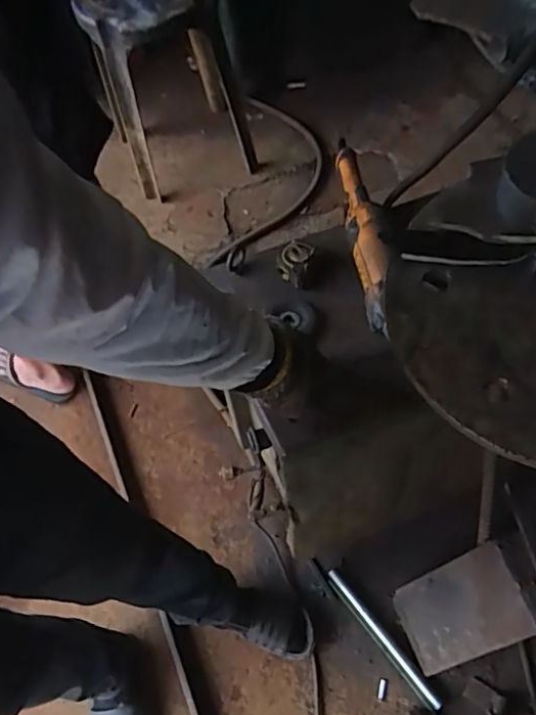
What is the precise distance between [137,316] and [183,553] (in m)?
0.649

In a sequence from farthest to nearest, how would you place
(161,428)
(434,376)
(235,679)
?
(161,428) > (235,679) > (434,376)

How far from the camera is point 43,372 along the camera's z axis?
1377 mm

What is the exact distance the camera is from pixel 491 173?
0.447m

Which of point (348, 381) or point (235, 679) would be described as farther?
point (235, 679)

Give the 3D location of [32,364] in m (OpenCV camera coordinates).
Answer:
(-0.522, 0.036, 1.370)

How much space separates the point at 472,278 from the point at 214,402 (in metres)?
0.996

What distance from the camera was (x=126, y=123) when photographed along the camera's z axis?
5.260ft

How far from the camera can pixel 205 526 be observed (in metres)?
1.200

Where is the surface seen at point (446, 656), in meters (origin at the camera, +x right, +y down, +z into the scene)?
(0.305, 0.513, 0.901)

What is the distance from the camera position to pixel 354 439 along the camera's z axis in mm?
756

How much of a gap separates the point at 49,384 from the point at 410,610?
3.069ft

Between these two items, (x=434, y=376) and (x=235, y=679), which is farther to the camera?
(x=235, y=679)

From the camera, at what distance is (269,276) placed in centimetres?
86.8

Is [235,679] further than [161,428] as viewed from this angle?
No

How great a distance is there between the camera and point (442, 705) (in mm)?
971

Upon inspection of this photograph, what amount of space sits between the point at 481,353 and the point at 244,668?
914mm

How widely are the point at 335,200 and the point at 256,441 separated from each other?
92.4cm

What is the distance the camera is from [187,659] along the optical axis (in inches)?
41.28

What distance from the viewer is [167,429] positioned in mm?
1338

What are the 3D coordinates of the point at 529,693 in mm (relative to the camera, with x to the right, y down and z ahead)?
(489, 631, 966)

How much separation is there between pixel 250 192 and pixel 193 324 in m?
1.381

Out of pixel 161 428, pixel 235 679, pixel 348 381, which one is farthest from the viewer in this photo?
pixel 161 428
